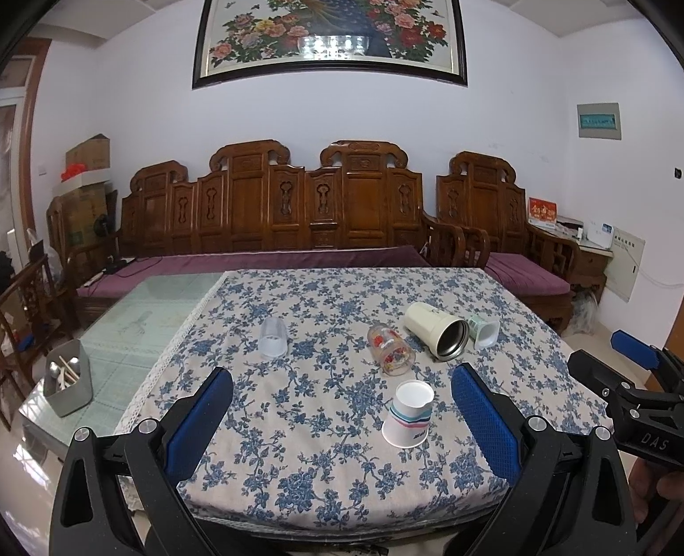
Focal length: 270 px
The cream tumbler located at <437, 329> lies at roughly 489 millimetres from the camera.
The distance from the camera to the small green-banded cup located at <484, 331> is 532 millimetres.
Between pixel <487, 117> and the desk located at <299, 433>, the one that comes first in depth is the desk located at <299, 433>.
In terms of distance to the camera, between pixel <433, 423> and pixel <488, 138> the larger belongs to pixel <488, 138>.
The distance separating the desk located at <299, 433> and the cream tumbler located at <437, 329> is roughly 310 millimetres.
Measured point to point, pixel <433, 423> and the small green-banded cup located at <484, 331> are 263 millimetres apart.
